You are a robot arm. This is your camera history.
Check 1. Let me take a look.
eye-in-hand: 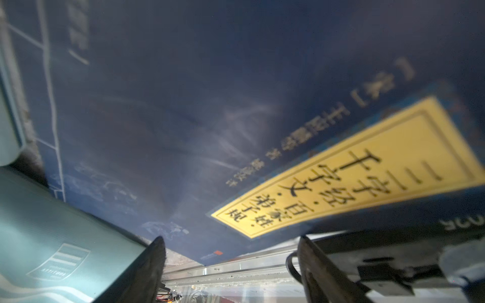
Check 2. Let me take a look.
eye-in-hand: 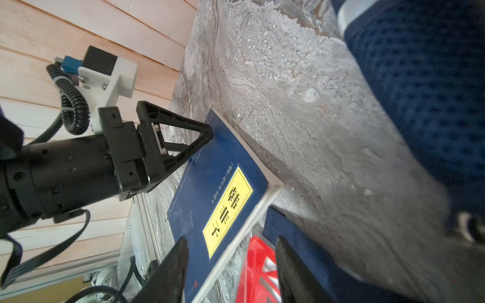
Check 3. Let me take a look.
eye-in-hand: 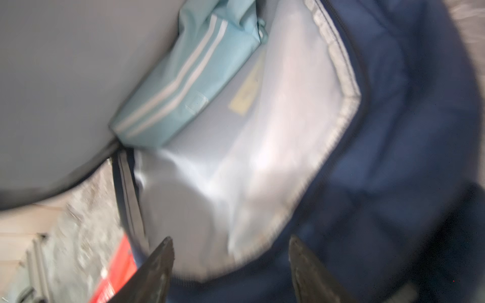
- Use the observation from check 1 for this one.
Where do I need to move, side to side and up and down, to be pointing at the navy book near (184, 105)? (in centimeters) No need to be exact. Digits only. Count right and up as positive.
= [-1, +8]
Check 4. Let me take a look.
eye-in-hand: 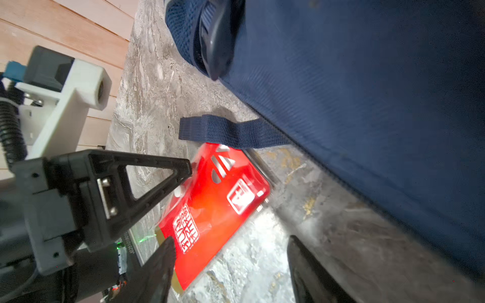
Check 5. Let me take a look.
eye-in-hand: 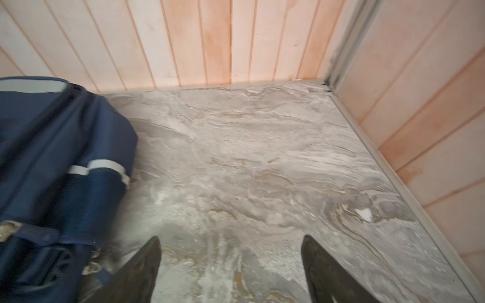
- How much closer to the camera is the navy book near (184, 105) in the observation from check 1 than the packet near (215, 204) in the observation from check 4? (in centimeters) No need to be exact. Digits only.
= 10
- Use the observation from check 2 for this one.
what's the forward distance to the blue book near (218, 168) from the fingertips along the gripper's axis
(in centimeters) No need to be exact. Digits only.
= 10
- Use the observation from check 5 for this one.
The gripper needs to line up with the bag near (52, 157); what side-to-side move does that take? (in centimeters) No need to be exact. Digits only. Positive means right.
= -19
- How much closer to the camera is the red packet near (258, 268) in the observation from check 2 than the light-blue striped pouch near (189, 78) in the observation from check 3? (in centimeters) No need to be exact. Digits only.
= 4
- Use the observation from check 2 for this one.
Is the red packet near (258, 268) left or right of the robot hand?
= right
